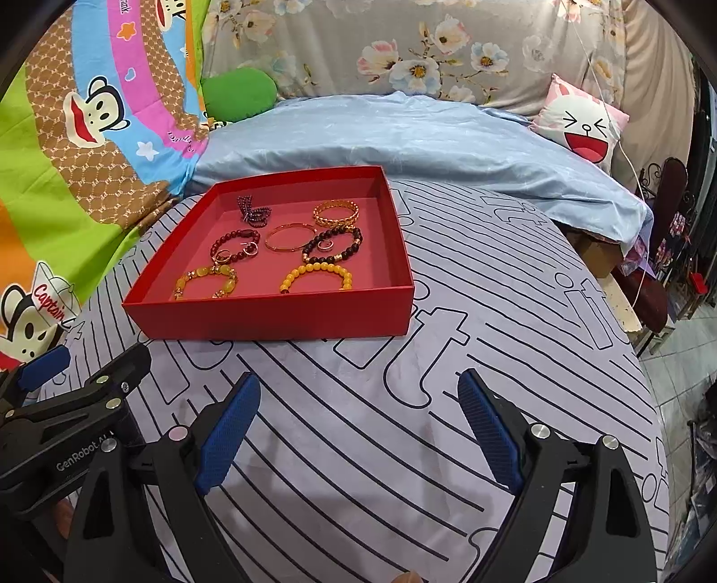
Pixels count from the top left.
Q: Can you tell how far the spot at pixel 403,130 is from the camera? Tell me briefly.
A: Approximately 0.563 meters.
Q: Looking at this photo, would you say the spot at pixel 304,270 is nearer to the camera than the spot at pixel 328,123?
A: Yes
Q: Estimate how far from the lens the spot at pixel 146,235 is. Tell me briefly.
A: Close to 0.351 meters.
Q: How far would I have to move to get from the spot at pixel 221,412 to the spot at pixel 146,235 in a straight line? Tell me briefly.
A: Best guess: 0.435 meters.
Q: Work out how far the spot at pixel 248,447 is from the camera's viewpoint. Answer in a sentence.
A: It's 0.153 meters away.
Q: what depth is the spot at pixel 221,412 at
Answer in a sentence.
A: The camera is 0.079 meters from the spot at pixel 221,412.
Q: The spot at pixel 432,171 is how far from the camera? Answer in a sentence.
A: I'd say 0.469 meters.
Q: Please give distance of the spot at pixel 248,447 from the spot at pixel 328,123. Tell me briefly.
A: ~0.728 meters
